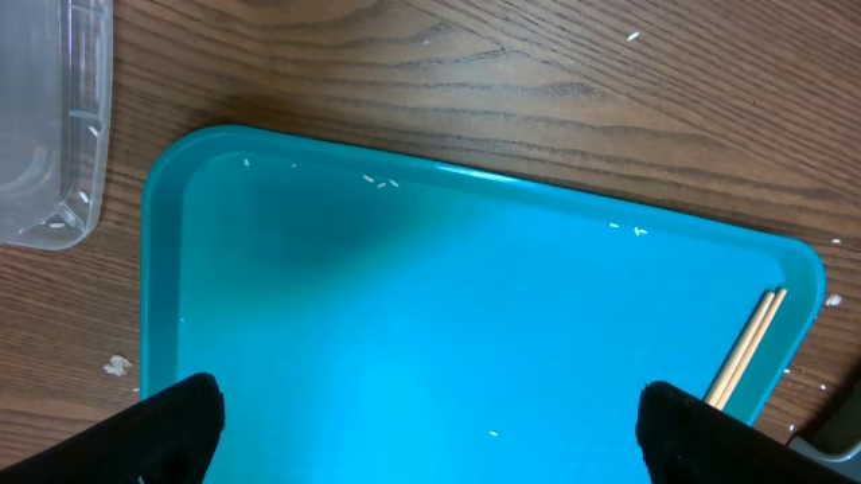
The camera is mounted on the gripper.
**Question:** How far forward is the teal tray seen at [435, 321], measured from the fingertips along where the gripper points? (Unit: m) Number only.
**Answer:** 0.154

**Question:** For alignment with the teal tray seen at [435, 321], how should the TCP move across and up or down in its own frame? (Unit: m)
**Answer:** right 0.003, down 0.093

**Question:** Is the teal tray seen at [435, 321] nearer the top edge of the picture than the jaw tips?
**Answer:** yes

